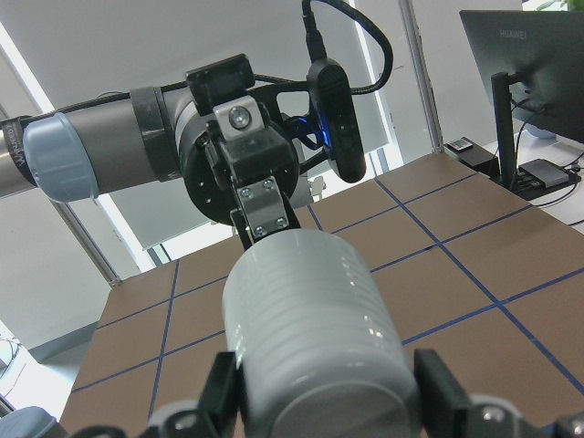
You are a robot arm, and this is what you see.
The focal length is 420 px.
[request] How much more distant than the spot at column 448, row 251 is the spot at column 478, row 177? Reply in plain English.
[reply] 22.2 cm more distance.
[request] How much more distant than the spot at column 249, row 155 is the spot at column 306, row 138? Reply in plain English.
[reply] 10.6 cm more distance.
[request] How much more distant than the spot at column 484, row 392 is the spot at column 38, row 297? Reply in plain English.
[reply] 221.0 cm more distance.
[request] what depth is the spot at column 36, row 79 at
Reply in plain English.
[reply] The depth is 216.9 cm.
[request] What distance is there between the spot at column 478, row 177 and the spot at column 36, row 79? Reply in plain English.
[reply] They're about 217.0 cm apart.
